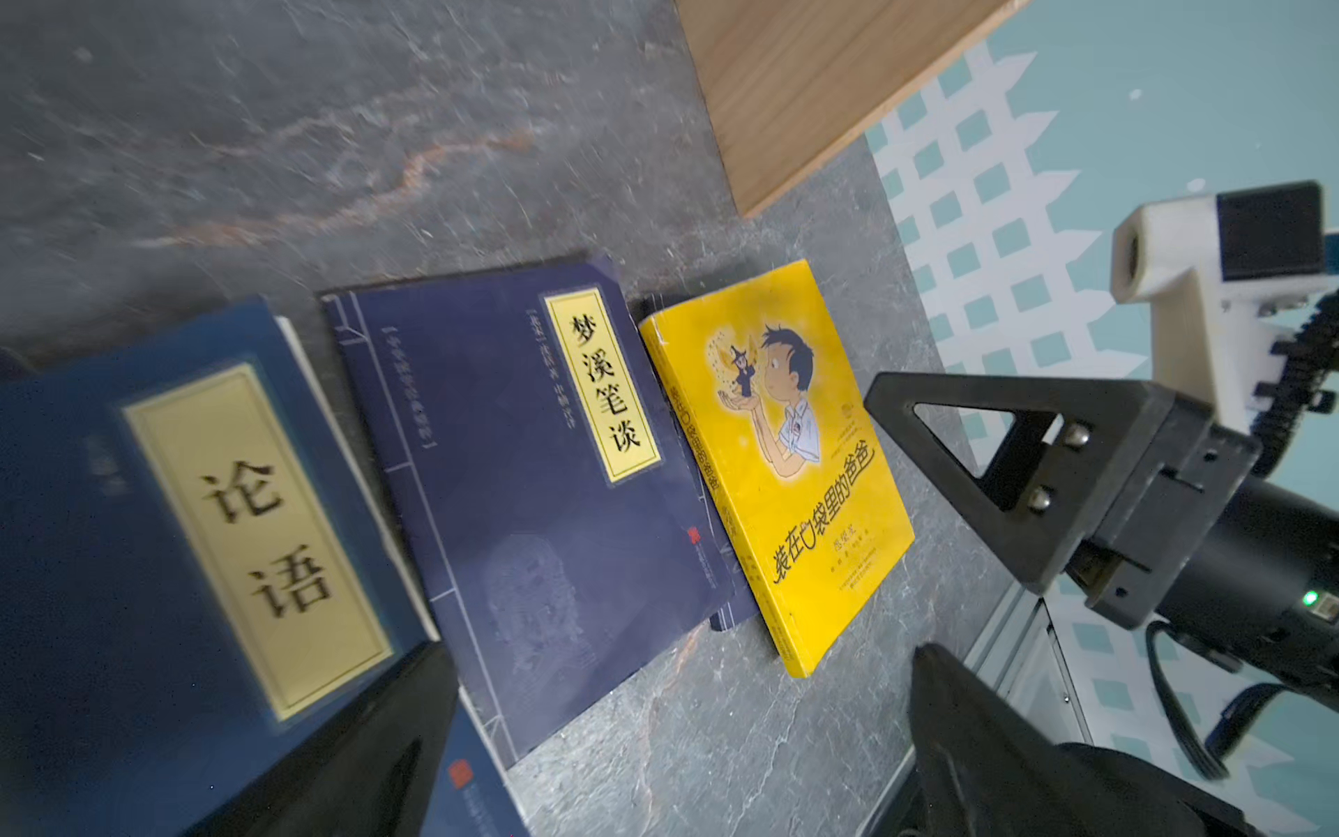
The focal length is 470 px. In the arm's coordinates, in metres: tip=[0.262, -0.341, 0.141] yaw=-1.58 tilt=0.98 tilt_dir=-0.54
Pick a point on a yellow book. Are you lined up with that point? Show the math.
Yellow book: at (783, 471)
Spot straight below the gripper: (487, 629)
Gap right in the image ≈ 0.159 m
Gap up in the image ≈ 0.074 m
Image right, in the arm's axes = (cos(yaw), sin(yaw)) = (cos(-1.58), sin(-1.58)) = (-0.009, -1.000)
Image up, in the arm's axes = (-sin(yaw), cos(yaw)) = (1.000, -0.009)
Move = gap right × image right + gap up × image up = 0.159 × (-0.009, -1.000) + 0.074 × (1.000, -0.009) = (0.073, -0.160) m
Goal = tip + move = (0.262, -0.341) + (0.073, -0.160) = (0.335, -0.501) m
Distance to move = √(0.073² + (-0.160)²) = 0.176 m
Lined up (within 0.02 m)? 0.176 ≥ 0.02, so no
